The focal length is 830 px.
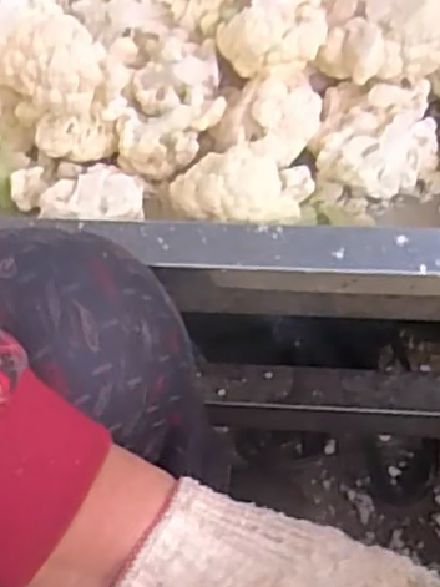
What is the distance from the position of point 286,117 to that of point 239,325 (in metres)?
0.305

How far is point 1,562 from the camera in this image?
0.298 m

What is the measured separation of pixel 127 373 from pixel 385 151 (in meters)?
0.268

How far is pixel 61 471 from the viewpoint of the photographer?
0.301 m

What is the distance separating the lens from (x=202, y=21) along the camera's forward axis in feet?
1.947

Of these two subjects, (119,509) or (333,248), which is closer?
(119,509)

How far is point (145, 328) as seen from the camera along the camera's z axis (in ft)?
1.246

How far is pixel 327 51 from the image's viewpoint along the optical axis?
57.3cm

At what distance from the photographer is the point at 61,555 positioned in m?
0.296

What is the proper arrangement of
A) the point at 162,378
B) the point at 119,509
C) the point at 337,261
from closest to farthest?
1. the point at 119,509
2. the point at 162,378
3. the point at 337,261

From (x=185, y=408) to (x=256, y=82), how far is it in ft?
0.782

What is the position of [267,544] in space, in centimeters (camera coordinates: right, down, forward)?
(1.6, 8.9, 29.5)

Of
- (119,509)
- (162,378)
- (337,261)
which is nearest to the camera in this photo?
(119,509)

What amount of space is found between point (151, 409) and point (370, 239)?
0.160m

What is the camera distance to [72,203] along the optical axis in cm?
50.5

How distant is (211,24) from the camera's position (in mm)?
592

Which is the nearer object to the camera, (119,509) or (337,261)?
(119,509)

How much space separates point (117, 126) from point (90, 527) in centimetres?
32.8

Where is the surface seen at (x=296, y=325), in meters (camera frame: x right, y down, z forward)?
(0.073, 0.032, 0.823)

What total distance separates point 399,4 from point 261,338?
36.3 centimetres

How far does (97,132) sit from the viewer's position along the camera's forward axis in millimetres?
554

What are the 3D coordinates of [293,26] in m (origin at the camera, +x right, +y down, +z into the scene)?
(0.046, -0.172, 0.547)
